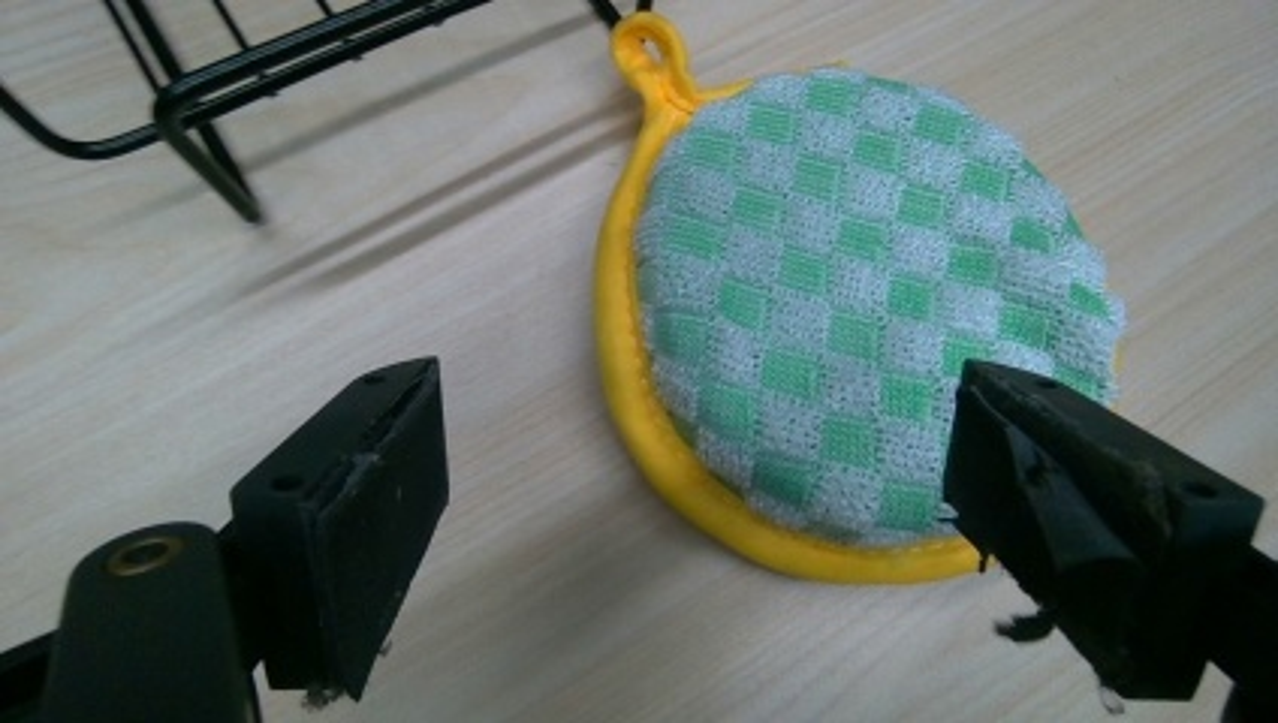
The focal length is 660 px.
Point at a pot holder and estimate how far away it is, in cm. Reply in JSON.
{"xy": [845, 248], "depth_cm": 13.6}
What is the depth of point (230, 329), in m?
0.14
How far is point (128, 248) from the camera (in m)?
0.15
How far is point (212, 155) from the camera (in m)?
0.15
